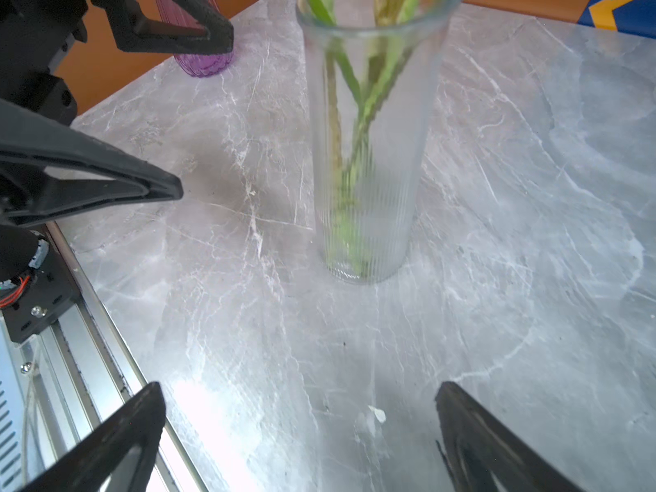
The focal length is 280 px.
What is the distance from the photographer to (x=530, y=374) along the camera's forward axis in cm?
22.8

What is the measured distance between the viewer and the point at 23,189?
0.100 metres

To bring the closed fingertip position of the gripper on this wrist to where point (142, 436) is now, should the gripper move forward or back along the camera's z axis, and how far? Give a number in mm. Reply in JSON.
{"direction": "back", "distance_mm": 17}

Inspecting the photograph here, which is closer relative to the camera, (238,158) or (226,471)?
(226,471)

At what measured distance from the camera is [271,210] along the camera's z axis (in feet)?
1.039

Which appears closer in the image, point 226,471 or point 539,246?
point 226,471

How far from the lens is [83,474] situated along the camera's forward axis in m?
0.057

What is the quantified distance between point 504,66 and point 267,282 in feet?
1.412

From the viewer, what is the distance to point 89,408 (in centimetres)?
23.0

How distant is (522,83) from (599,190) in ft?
0.564

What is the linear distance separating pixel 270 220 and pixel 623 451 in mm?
317

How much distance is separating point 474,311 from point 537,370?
5.4 cm

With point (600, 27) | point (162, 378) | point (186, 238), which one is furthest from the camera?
point (600, 27)

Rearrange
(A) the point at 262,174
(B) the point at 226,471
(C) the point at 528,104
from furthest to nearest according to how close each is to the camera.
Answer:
(C) the point at 528,104 → (A) the point at 262,174 → (B) the point at 226,471

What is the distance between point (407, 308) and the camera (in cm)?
25.5

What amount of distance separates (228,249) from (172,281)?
0.218 feet

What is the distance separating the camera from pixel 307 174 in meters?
0.339

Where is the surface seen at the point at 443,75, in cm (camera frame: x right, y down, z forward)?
(16.3, -23.0, 40.9)

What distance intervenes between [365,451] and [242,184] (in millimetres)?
284

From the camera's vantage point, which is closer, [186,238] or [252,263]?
[252,263]

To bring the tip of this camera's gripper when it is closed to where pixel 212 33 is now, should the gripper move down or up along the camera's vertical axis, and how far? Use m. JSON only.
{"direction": "up", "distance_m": 0.159}

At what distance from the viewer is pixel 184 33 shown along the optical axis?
0.150 m

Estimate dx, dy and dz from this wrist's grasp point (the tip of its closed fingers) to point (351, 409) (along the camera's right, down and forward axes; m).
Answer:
(0.028, 0.071, 0.126)

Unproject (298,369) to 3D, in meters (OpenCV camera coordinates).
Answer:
(-0.027, 0.098, 0.236)

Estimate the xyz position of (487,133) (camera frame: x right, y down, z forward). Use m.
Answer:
(0.189, -0.128, 0.349)

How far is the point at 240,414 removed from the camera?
222mm

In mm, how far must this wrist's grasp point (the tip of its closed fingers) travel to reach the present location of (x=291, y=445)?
150
